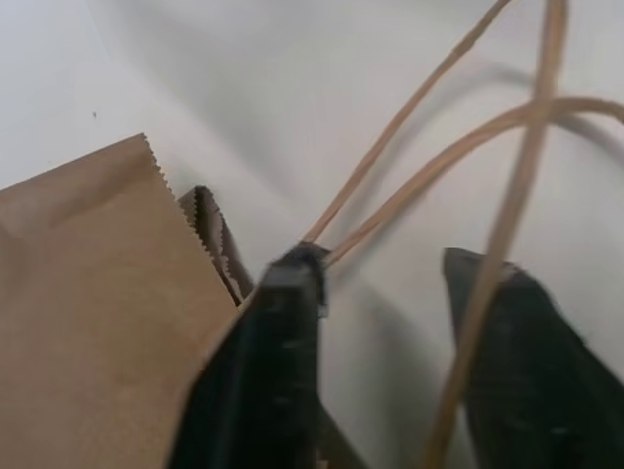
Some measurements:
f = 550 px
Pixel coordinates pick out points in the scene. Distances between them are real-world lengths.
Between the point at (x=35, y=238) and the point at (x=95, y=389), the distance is 38 mm.
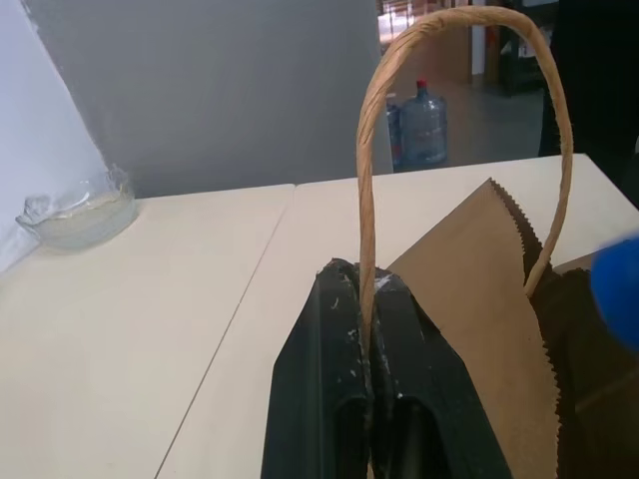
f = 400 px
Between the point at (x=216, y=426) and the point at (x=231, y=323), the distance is 109 mm.
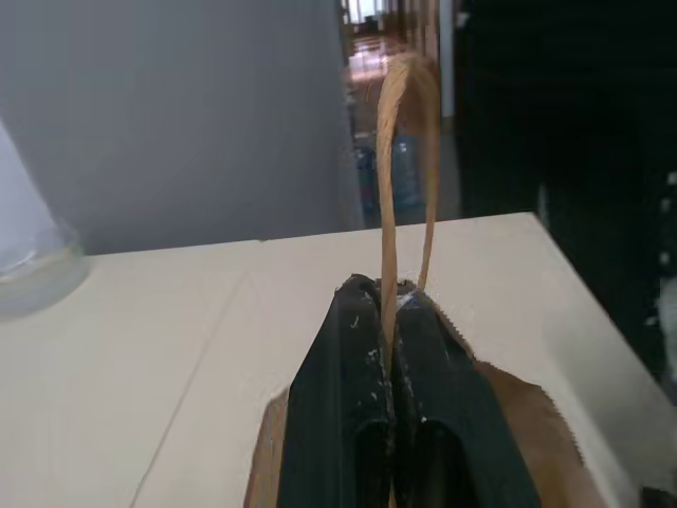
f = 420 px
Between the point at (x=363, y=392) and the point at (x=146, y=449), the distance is 351 mm.
